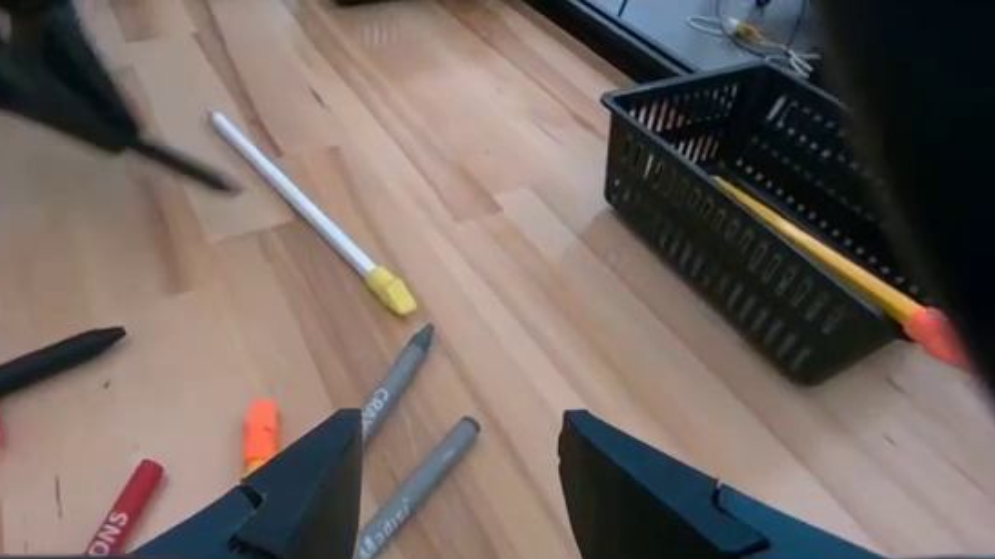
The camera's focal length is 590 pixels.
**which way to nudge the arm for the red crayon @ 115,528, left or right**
left

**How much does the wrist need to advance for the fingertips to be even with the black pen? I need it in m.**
0.095

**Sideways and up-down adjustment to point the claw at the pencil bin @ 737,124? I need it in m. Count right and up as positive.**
+0.160, +0.049

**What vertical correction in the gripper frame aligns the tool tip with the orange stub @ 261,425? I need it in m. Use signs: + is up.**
-0.043

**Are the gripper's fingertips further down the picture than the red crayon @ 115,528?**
no

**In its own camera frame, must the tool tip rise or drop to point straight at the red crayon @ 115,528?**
down

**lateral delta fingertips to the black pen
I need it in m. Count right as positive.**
-0.143

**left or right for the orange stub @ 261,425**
left

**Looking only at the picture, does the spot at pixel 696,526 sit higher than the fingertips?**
no

